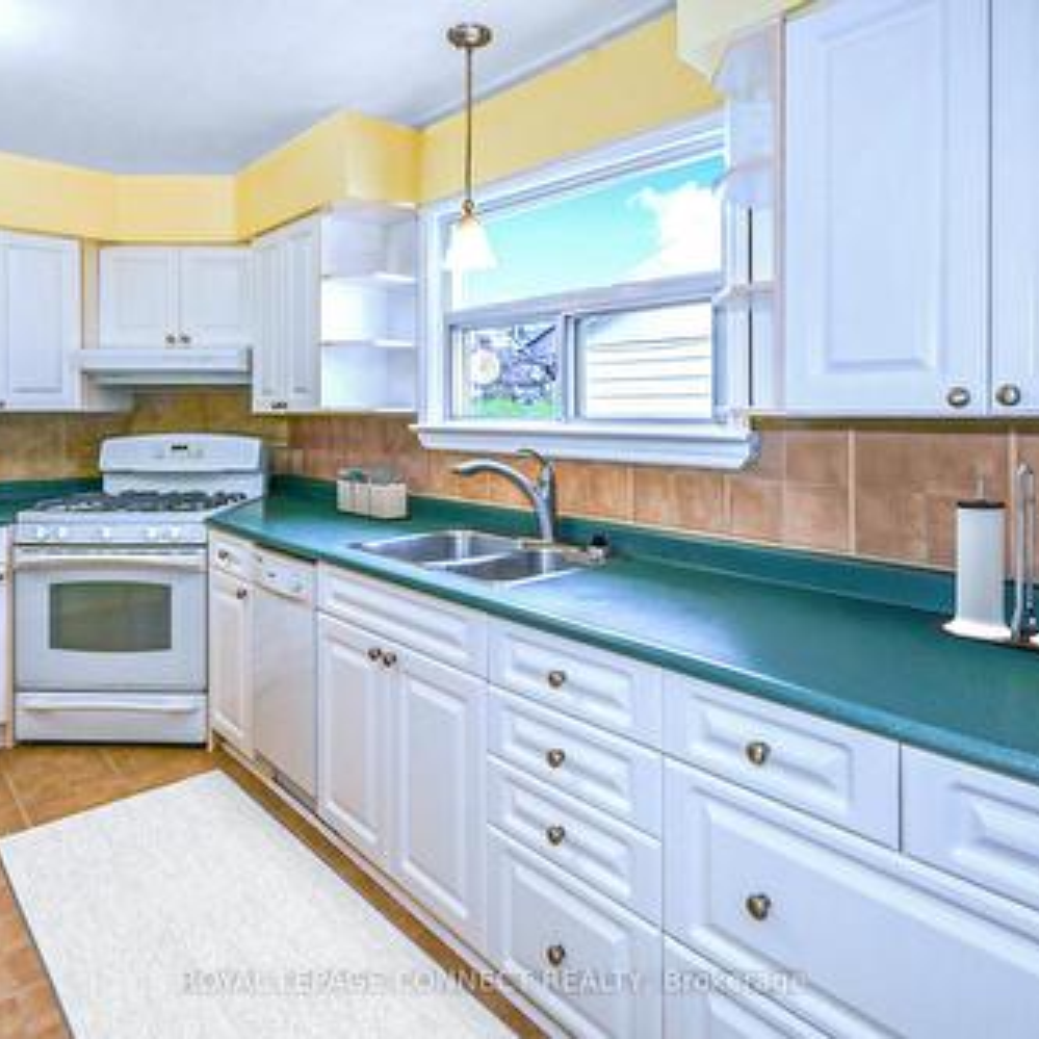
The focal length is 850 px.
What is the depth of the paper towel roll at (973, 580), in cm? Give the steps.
Endpoints: (990, 499), (976, 639)
Physical span ≈ 25.4 cm
Span in pixels = √((990 - 976)² + (639 - 499)²) = 141 px
Distance = focal length × physical span / span in pixels = 850 × 25.4 / 141 = 153.1 cm
